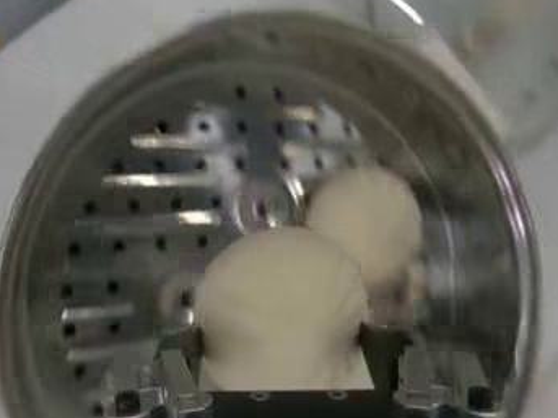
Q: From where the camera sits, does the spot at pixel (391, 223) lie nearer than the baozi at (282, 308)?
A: No
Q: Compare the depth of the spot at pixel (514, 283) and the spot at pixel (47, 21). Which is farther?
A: The spot at pixel (47, 21)
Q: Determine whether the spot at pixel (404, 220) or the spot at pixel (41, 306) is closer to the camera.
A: The spot at pixel (41, 306)
